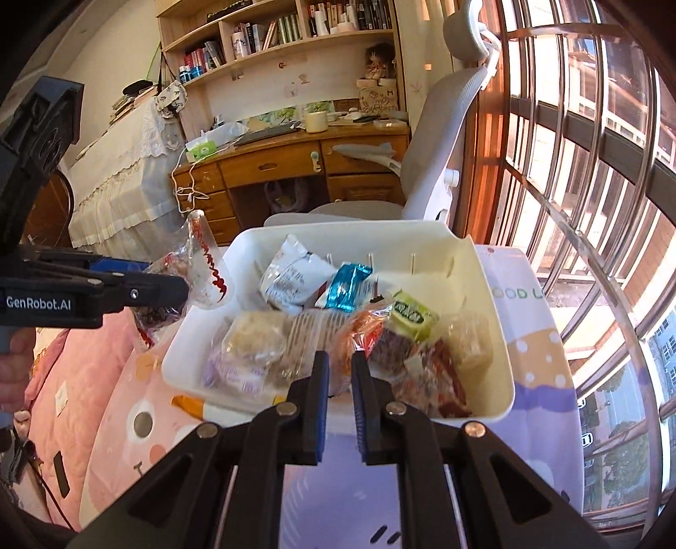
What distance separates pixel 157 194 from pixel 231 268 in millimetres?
1254

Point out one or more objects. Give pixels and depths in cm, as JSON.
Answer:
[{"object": "white bin", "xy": [458, 274], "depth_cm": 31.6}, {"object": "blue packet", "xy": [346, 286], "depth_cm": 31.6}, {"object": "white packet", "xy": [291, 278], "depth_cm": 31.3}]

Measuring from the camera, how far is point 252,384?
0.813ft

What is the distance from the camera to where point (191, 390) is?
191 millimetres

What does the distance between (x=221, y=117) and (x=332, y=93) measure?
0.737 meters

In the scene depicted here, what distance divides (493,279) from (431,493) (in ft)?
1.212

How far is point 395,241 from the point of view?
13.23 inches

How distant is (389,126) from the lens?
83.4 centimetres

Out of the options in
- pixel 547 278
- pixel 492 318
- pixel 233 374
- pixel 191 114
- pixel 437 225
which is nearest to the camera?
pixel 492 318

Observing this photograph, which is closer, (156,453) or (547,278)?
(156,453)

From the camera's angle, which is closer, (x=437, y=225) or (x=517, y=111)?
(x=437, y=225)

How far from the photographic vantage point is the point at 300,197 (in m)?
1.429

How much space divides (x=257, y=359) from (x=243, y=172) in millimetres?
1042

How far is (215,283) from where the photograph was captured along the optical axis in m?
0.143

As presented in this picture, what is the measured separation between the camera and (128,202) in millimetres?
1059

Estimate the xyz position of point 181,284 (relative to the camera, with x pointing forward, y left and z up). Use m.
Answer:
(0.133, 0.093, 0.004)

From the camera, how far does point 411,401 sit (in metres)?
0.207

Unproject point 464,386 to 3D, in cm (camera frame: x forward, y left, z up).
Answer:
(20.4, -11.4, -8.7)
